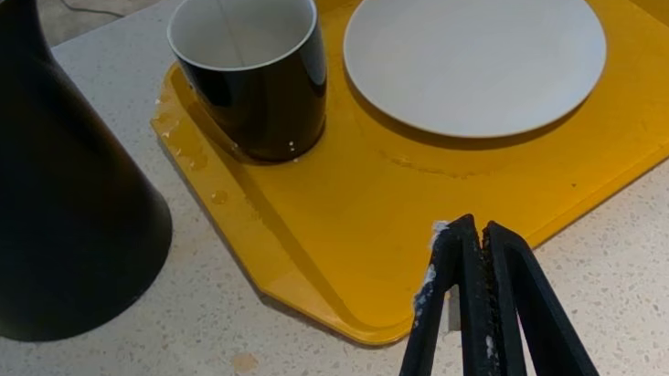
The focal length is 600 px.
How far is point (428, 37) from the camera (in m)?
0.476
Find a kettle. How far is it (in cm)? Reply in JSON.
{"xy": [4, 209], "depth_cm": 28.2}
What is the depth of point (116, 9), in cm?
179.5
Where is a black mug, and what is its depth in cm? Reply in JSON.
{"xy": [243, 26], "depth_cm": 40.1}
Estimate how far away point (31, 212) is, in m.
0.292
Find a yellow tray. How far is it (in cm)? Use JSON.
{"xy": [324, 218], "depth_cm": 40.0}
